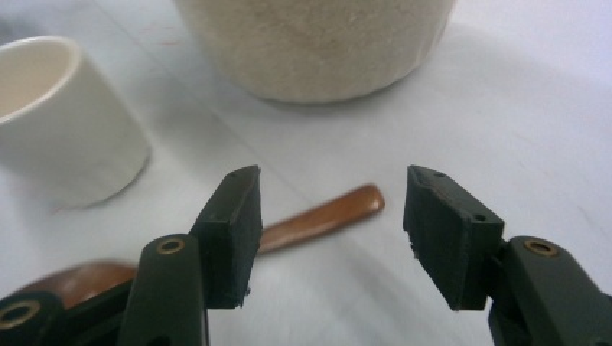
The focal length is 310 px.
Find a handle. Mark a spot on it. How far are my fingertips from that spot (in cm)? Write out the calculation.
Where the fingertips would meet: pixel (330, 196), depth ≈ 11.2 cm
Handle: pixel (325, 216), depth ≈ 15.3 cm
Forward = object depth - fingertip depth = 15.3 - 11.2 = 4.1 cm
Right of the fingertips ≈ 0.1 cm
Down from the fingertips ≈ 1.3 cm
Total distance = √(forward² + right² + down²) = √(4.1² + 0.1² + 1.3²) = 4.3 cm
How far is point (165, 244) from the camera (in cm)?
6.9
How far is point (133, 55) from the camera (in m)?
0.262
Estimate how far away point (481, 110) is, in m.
0.182
